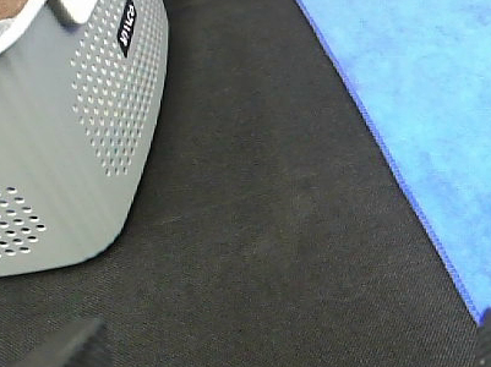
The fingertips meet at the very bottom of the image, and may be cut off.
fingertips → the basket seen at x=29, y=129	10.9 in
